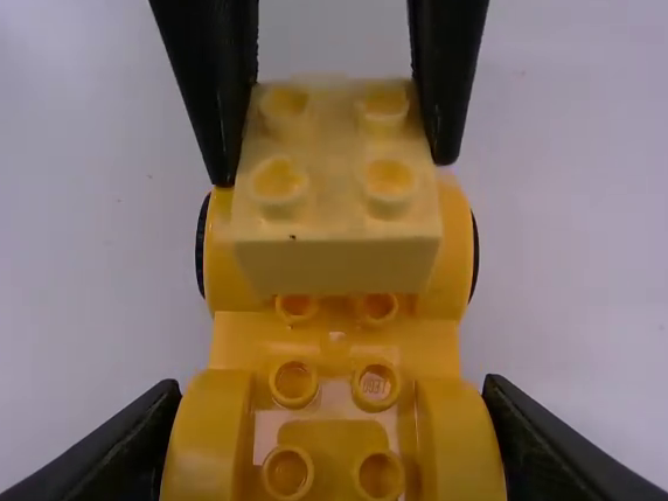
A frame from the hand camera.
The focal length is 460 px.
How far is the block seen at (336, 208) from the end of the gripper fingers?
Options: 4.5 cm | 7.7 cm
4.5 cm
